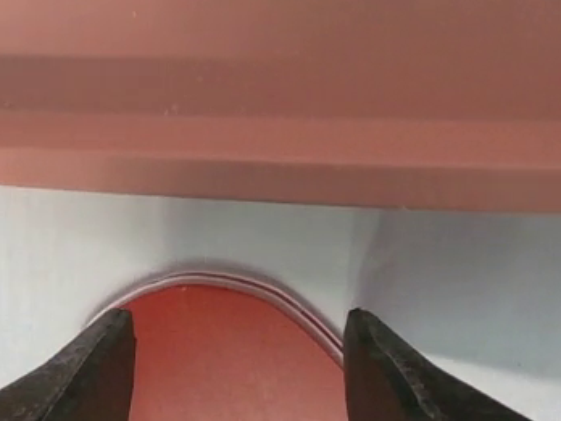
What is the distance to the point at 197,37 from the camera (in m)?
0.132

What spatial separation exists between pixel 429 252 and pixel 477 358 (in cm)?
2.5

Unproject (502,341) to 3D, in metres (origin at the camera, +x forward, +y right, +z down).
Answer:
(0.143, 0.045, 0.027)

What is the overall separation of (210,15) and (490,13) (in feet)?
0.163

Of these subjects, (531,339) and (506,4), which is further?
(531,339)

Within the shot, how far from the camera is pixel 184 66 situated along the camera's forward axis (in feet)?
0.440

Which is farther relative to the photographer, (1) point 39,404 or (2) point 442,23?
(2) point 442,23

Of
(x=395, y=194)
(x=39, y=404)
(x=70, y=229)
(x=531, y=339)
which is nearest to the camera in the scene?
(x=39, y=404)

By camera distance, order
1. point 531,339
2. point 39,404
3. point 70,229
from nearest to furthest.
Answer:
1. point 39,404
2. point 531,339
3. point 70,229

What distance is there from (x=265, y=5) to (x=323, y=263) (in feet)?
0.181

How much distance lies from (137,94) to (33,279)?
0.208 ft

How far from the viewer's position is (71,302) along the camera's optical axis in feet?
0.560

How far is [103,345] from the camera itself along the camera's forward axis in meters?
0.115

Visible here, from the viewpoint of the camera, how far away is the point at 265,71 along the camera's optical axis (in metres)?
0.130

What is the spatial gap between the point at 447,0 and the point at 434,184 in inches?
1.23

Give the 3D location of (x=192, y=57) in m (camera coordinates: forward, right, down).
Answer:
(0.134, -0.017, -0.029)

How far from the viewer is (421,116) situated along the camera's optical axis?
125 mm

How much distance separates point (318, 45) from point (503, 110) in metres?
0.034

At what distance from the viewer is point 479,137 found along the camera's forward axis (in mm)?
121

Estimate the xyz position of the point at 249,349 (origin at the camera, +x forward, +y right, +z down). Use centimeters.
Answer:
(15.7, -0.7, 3.2)

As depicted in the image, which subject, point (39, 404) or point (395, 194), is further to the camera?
point (395, 194)

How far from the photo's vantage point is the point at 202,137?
12.9 cm

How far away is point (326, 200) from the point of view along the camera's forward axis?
0.387ft
